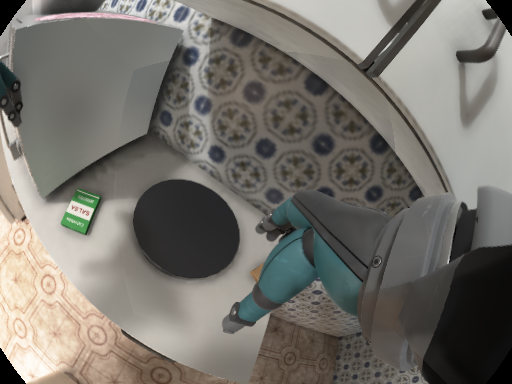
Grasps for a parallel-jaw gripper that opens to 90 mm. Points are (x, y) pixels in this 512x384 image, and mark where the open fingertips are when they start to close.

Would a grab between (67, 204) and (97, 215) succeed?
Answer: Yes

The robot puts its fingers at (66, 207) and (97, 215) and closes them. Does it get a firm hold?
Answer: Yes

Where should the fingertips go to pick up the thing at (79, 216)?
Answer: [[66, 204], [97, 216]]

